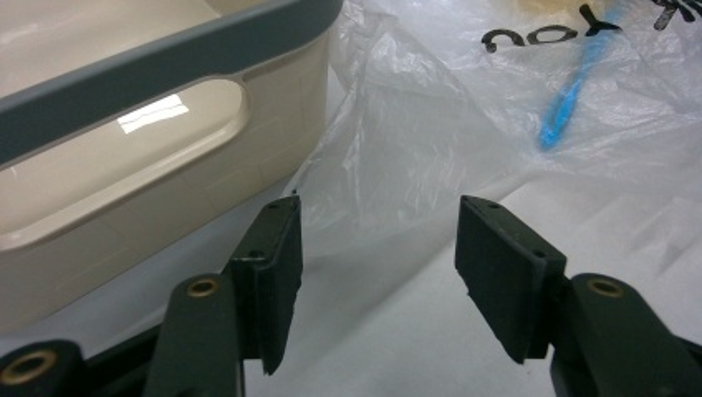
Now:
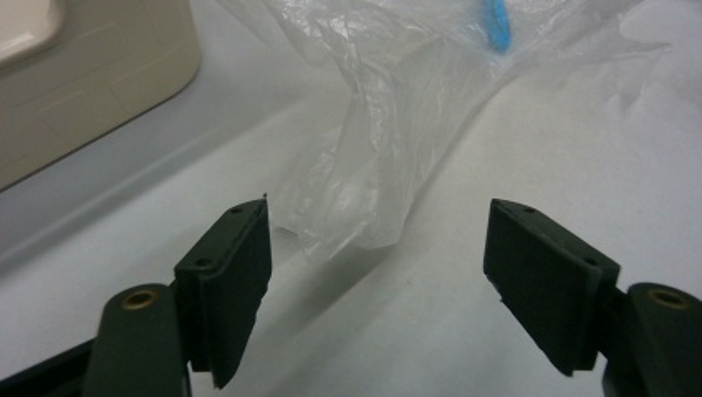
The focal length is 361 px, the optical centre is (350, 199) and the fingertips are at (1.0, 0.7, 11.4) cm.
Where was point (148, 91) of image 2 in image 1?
[283, 167]
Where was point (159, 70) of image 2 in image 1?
[296, 149]
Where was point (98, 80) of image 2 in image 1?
[254, 160]
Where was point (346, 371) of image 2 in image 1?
out of view
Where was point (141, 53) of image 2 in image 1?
[289, 137]
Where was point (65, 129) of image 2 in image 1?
[219, 200]
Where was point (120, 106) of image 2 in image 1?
[260, 180]
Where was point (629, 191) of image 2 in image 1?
out of view
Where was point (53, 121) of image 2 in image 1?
[214, 194]
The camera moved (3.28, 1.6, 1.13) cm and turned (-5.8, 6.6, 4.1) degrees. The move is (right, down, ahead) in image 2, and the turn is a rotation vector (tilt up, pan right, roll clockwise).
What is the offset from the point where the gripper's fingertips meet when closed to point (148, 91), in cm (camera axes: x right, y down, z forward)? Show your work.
Same point in image 1: (283, 167)
Lens distortion: small
Without the rotation = (283, 167) rotated by (5.8, -6.6, -4.1) degrees = (234, 135)
Shift in x = 234 - 148 = 86 px
Pixels from centre = 234 - 350 = -116 px
Depth = (focal length × move right - pixels from centre × move ahead) / shift = (361 × 3.28 - (-116) × 1.13) / 86 = (1184.08 - (-131.08)) / 86 = 1315.16 / 86 = 15.3 cm
Right of the camera = (x - centre x) × depth / focal length = (148 - 350) × 15.3 / 361 = -8.6 cm
Down from the camera = (y - centre y) × depth / focal length = (91 - 199) × 15.3 / 361 = -4.6 cm
Offset = (right, down, depth) - fingertips = (-8.6, -4.6, 15.3) - (1.0, 0.7, 11.4) = (-9.6, -5.3, 3.9) cm
Is that point where the fingertips would close? no
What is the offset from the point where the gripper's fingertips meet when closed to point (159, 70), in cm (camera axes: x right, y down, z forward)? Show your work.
Same point in image 1: (296, 149)
Lens distortion: small
Without the rotation = (296, 149) rotated by (5.8, -6.6, -4.1) degrees = (246, 115)
Shift in x = 246 - 159 = 87 px
Pixels from centre = 246 - 350 = -104 px
Depth = (focal length × move right - pixels from centre × move ahead) / shift = (361 × 3.28 - (-104) × 1.13) / 87 = (1184.08 - (-117.52)) / 87 = 1301.6 / 87 = 15.0 cm
Right of the camera = (x - centre x) × depth / focal length = (159 - 350) × 15.0 / 361 = -7.9 cm
Down from the camera = (y - centre y) × depth / focal length = (70 - 199) × 15.0 / 361 = -5.4 cm
Offset = (right, down, depth) - fingertips = (-7.9, -5.4, 15.0) - (1.0, 0.7, 11.4) = (-8.9, -6.1, 3.6) cm
Is that point where the fingertips would close? no
